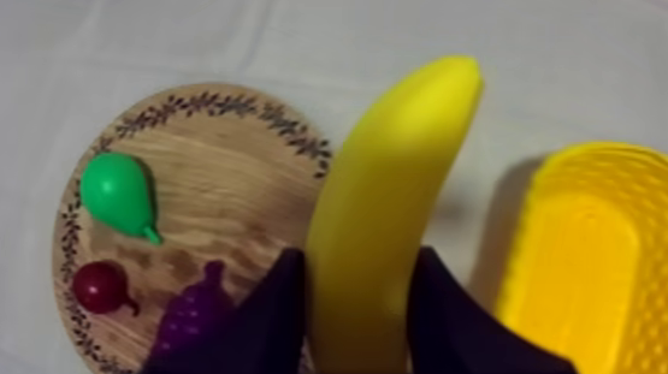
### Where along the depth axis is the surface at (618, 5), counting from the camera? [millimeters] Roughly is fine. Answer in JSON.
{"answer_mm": 420}

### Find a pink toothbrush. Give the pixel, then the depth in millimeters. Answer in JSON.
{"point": null, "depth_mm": null}

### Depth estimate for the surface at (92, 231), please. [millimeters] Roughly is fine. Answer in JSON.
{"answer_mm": 406}

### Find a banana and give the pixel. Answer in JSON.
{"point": [391, 178]}

